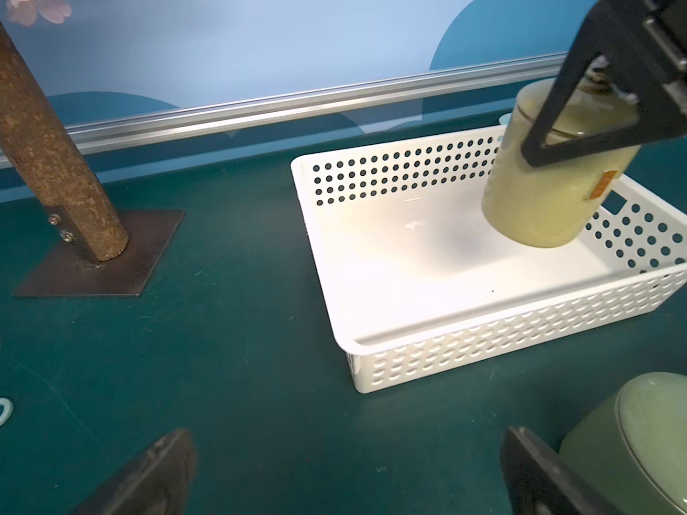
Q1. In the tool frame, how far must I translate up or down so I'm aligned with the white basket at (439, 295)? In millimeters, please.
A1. down: 97 mm

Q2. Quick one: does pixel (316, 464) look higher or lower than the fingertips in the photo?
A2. lower

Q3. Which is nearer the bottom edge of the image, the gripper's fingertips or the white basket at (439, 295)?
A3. the gripper's fingertips

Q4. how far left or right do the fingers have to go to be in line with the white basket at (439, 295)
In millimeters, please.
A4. right: 93 mm

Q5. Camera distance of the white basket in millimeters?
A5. 329 mm

